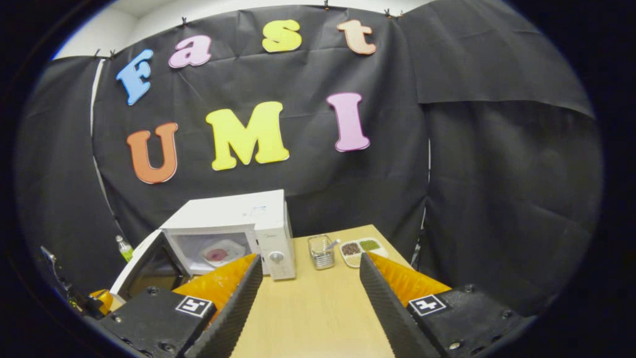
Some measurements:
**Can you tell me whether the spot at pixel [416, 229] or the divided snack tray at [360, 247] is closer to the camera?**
The divided snack tray at [360, 247] is nearer the lens.

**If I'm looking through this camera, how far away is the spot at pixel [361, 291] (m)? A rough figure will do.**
The spot at pixel [361, 291] sits about 0.48 m away.

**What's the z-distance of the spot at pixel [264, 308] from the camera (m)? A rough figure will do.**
0.43 m from the camera.

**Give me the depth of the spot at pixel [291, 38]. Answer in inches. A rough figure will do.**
Maybe 28 in.

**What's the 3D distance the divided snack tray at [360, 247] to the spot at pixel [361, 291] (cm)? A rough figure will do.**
They're about 22 cm apart.

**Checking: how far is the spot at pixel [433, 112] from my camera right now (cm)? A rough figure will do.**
It's roughly 84 cm from the lens.

